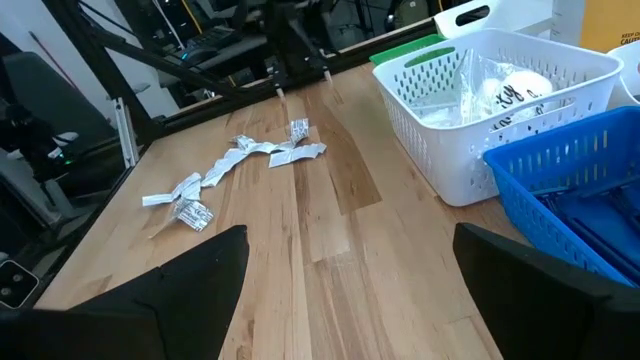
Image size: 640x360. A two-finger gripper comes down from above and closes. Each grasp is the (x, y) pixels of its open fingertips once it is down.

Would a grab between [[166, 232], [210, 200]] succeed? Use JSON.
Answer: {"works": true}

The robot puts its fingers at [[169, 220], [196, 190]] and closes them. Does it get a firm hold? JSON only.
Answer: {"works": false, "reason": "slips"}

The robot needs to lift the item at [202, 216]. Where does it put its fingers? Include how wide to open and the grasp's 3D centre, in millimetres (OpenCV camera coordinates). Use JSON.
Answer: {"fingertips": [[172, 229], [205, 202]], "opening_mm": 52, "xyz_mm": [-172, 44, 404]}

